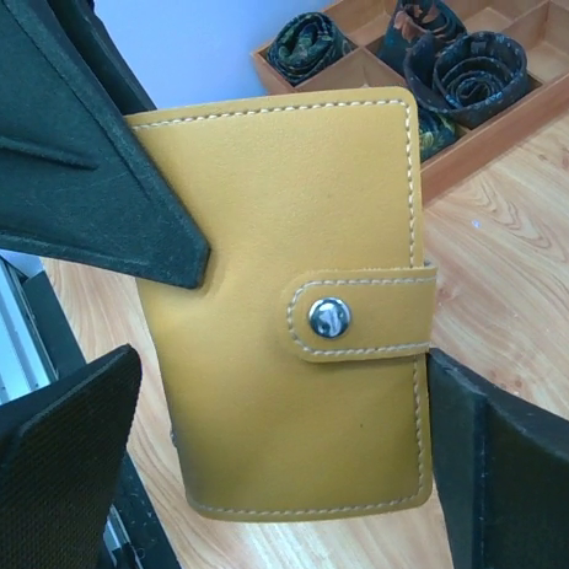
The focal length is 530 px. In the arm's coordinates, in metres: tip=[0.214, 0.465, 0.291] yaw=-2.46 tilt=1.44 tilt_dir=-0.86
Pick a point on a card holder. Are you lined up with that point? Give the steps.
Card holder: pixel (291, 343)
Where the gripper would land if it went straight down: (278, 361)
Offset right in the picture ≈ 0.008 m
Offset up in the picture ≈ -0.004 m
Picture right, in the arm's axes = (cos(yaw), sin(yaw)) = (cos(-2.46), sin(-2.46)) = (-0.777, -0.630)
Picture up, in the arm's axes = (-sin(yaw), cos(yaw)) = (0.630, -0.777)
Move = offset right × picture right + offset up × picture up = 0.008 × (-0.777, -0.630) + (-0.004) × (0.630, -0.777) = (-0.009, -0.002) m
Target = tip + move = (0.214, 0.465) + (-0.009, -0.002) = (0.205, 0.463) m
Length of the move = √((-0.009)² + (-0.002)²) = 0.009 m
Lined up (within 0.02 m)? 0.009 < 0.02, so yes
